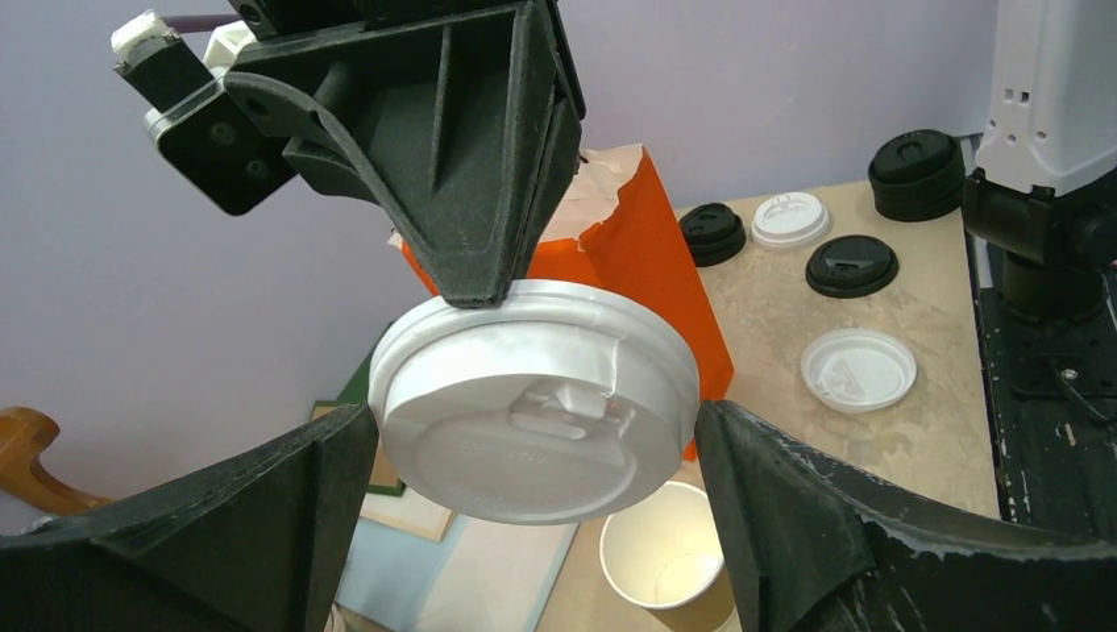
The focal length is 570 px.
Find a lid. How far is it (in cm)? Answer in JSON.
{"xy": [535, 403], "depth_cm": 12.4}
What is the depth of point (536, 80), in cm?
14.3
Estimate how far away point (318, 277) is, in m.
0.77
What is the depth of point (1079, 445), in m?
0.39
